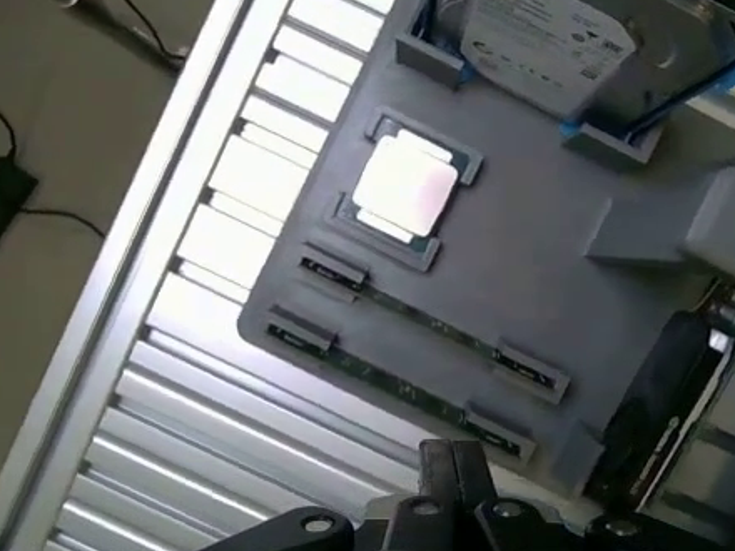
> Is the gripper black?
Yes, it's black.
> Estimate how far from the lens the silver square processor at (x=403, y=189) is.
About 32.0 centimetres
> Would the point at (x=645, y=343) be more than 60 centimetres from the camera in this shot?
No
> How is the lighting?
Bright light glares off the metal surfaces, washing out parts of the image.
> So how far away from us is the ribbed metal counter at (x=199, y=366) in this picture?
About 35.1 centimetres
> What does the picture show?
A gripper is over a grey tray holding computer parts, including a processor, two memory sticks and a hard drive, on a ribbed metal table.
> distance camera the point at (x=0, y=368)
About 122.5 centimetres
